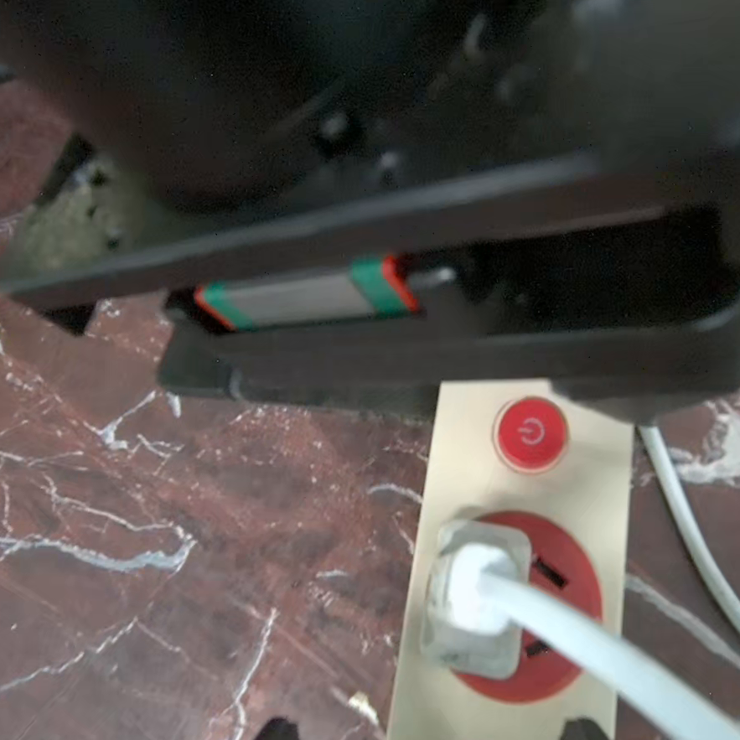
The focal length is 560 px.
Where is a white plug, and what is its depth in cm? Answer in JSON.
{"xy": [470, 637], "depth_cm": 10.9}
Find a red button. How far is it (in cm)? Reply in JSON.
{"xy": [532, 427], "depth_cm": 13.1}
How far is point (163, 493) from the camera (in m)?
0.171
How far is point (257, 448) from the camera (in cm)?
17.2
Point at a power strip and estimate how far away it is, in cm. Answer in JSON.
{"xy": [509, 473], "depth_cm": 12.9}
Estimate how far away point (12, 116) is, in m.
0.223
